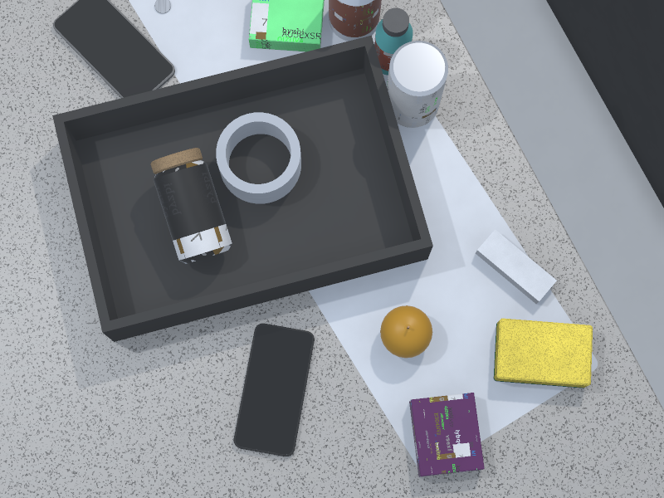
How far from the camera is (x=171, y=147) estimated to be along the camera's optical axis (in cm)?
147.1

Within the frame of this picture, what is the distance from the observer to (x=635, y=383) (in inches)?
55.75

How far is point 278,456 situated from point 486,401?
24.8 cm

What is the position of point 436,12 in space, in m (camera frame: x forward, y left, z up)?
(1.513, -0.129, 0.293)

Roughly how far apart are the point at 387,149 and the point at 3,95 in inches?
18.53

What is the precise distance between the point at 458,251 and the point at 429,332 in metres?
0.118

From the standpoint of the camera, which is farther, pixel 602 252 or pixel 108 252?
pixel 602 252

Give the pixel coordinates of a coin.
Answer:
(163,6)

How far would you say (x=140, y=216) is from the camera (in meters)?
1.453

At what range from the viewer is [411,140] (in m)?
1.477

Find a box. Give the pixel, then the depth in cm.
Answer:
(446, 434), 137.4 cm

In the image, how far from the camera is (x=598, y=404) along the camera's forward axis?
141.1 cm

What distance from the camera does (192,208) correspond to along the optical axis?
137.8cm

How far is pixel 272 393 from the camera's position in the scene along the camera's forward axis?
1.404m

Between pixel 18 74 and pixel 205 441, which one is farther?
pixel 18 74

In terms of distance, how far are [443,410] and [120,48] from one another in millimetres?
585

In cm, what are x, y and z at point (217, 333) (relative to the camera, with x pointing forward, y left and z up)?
(142.7, 13.4, -9.8)

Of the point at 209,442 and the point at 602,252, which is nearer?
the point at 209,442

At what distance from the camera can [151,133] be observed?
1475mm
